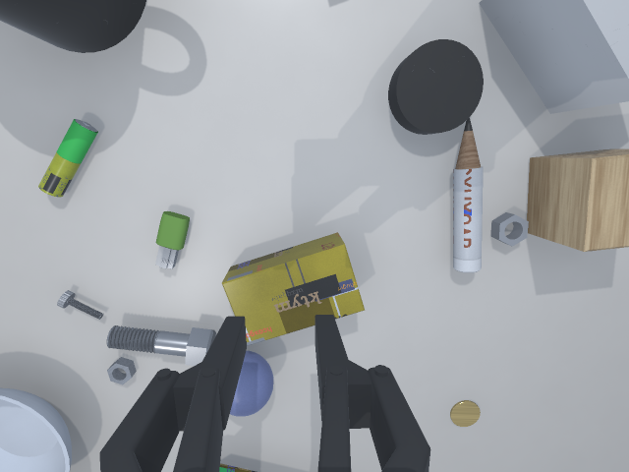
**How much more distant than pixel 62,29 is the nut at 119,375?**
8.3 cm

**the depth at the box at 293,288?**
21.3 cm

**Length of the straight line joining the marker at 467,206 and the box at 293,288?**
12.4 cm

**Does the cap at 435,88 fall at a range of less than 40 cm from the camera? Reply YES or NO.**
YES

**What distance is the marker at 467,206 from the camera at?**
22.6 cm

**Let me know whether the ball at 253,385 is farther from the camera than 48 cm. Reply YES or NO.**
NO

